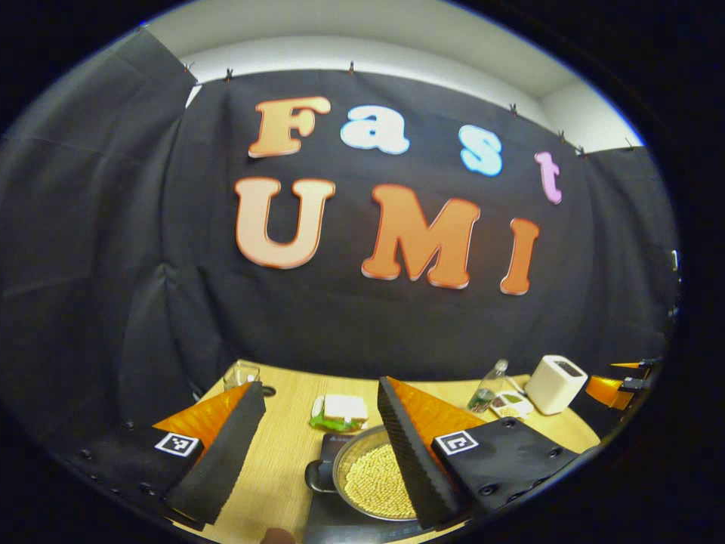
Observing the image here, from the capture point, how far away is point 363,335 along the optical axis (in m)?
0.741

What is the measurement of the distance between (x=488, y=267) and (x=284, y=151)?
769mm

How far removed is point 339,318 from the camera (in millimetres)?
721

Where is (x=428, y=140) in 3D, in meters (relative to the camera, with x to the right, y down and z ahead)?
(0.232, -0.464, 0.641)

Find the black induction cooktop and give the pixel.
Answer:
(324, 520)

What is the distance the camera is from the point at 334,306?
0.710 m

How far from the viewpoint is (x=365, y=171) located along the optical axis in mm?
638

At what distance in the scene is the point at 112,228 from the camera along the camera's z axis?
1.408 ft

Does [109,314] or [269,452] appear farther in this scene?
[109,314]

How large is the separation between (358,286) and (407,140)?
53.4 cm

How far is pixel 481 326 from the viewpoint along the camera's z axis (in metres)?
0.784

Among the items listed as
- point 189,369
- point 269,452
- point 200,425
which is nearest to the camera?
point 200,425

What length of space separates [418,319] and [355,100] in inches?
31.92

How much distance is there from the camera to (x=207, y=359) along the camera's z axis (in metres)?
0.733

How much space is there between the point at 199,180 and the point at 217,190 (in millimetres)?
89

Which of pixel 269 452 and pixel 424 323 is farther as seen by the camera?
pixel 424 323

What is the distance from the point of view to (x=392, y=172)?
25.47 inches

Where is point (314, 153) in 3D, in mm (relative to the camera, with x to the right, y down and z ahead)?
(-122, -392, 612)

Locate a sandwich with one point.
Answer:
(339, 412)
